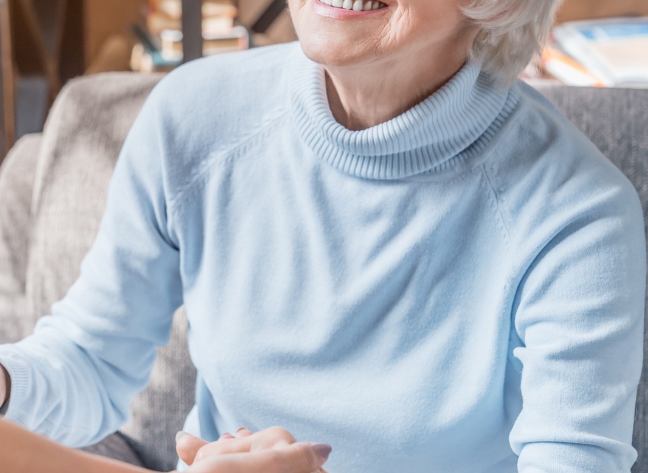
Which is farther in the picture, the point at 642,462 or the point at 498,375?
the point at 642,462

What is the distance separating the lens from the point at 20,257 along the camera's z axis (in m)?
1.38

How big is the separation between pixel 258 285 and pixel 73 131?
1.23ft

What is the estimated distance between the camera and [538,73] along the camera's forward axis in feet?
6.91

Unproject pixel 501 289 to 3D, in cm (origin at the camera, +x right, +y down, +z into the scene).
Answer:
(15, 4, 102)

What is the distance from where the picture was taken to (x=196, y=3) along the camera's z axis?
6.72ft

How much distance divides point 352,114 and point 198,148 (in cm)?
15

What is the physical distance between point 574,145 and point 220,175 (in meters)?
0.33

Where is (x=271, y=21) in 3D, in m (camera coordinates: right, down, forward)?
(-0.12, -0.50, 2.66)

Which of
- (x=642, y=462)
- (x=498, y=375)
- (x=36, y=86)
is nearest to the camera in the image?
(x=498, y=375)

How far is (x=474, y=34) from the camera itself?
107 centimetres

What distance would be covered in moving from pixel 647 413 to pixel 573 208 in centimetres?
34

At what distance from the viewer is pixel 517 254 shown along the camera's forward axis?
101 centimetres

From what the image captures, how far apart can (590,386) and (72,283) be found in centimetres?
60

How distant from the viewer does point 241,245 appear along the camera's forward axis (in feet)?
3.58

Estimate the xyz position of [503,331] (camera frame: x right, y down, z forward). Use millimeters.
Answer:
(154, 81, 1022)

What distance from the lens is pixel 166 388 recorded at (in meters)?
1.30

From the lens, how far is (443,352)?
1.04 m

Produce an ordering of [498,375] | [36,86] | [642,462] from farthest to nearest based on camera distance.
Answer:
[36,86], [642,462], [498,375]

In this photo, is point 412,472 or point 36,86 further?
point 36,86

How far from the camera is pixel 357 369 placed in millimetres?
1065

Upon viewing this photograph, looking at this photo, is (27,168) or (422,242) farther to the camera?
(27,168)

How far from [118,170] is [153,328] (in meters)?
0.16
